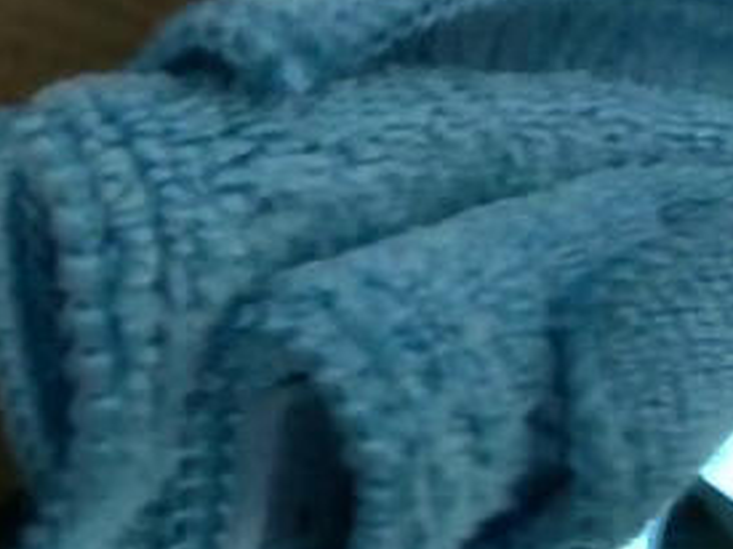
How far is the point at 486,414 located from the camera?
0.073 meters

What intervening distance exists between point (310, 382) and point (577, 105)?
0.139 ft

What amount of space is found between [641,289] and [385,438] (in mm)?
29

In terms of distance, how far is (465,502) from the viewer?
7.4 cm

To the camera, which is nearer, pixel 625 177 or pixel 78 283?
pixel 78 283

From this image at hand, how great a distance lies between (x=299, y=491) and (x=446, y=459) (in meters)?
0.013

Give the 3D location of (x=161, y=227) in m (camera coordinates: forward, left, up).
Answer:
(0.065, 0.015, 0.004)

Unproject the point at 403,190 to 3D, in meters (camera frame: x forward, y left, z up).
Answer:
(0.077, -0.003, 0.008)

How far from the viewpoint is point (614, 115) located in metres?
0.090

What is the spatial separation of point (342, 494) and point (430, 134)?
0.033 meters

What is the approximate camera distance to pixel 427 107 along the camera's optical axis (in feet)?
0.265

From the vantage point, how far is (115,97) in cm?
6.9

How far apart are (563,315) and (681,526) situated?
0.090 feet

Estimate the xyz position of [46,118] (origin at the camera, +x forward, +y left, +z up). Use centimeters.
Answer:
(6.7, 2.5, 1.2)

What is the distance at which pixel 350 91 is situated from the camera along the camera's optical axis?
7.9 centimetres

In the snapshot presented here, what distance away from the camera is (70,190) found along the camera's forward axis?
0.211ft

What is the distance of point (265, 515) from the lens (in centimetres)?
7.6

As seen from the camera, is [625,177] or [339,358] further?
[625,177]

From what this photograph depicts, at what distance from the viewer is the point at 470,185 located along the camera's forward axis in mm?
81

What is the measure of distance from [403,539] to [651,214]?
3.9cm
